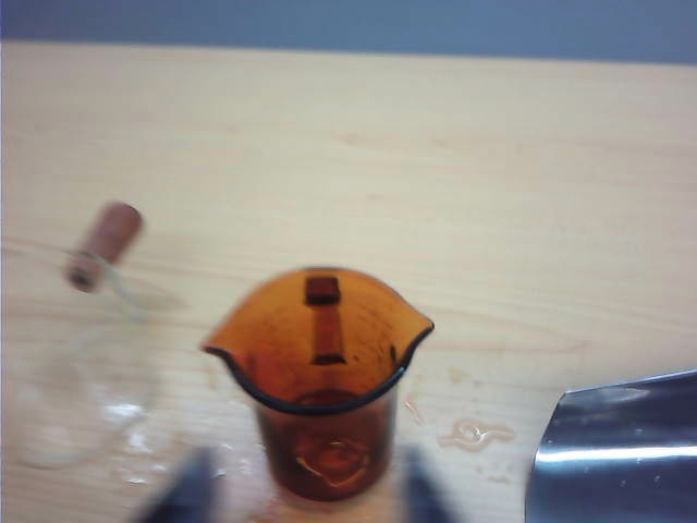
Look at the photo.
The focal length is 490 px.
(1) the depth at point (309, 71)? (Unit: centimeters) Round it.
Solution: 50 cm
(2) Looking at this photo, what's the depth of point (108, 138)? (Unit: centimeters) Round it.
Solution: 39 cm
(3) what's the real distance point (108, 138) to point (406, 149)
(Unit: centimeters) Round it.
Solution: 23 cm
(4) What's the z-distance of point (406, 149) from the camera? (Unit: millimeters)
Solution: 370 mm
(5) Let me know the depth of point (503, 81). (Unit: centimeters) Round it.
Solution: 47 cm
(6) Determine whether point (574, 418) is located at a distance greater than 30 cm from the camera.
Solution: nope
